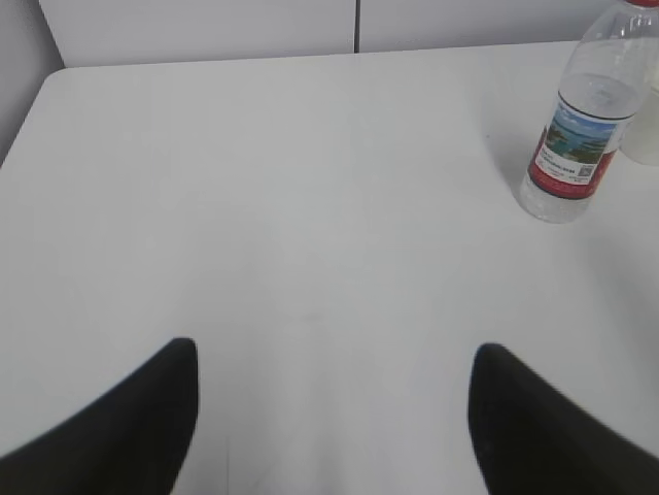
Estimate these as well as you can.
Question: If I'm looking through this camera, how far away is point [488, 284]?
[A] 704 millimetres
[B] 259 millimetres
[C] 427 millimetres
Answer: [C] 427 millimetres

Question: I want the one farther from the camera, point [569, 154] or point [637, 452].
[A] point [637, 452]
[B] point [569, 154]
Answer: [B] point [569, 154]

Question: For this image, determine the depth of point [325, 264].
[A] 785 millimetres
[B] 1391 millimetres
[C] 443 millimetres
[D] 2463 millimetres
Answer: [C] 443 millimetres

Question: What depth would a depth sensor at the camera report for point [9, 276]?
[A] 434 millimetres
[B] 804 millimetres
[C] 235 millimetres
Answer: [A] 434 millimetres

Question: Depth reading at point [501, 211]?
[A] 241 millimetres
[B] 489 millimetres
Answer: [B] 489 millimetres

Question: How far is it from point [501, 211] over to point [9, 276]?
[A] 1804 millimetres
[B] 896 millimetres
[C] 445 millimetres
Answer: [C] 445 millimetres

Question: What depth does the camera see point [169, 377] at?
[A] 47 millimetres
[B] 99 millimetres
[C] 68 millimetres
[D] 142 millimetres
Answer: [B] 99 millimetres

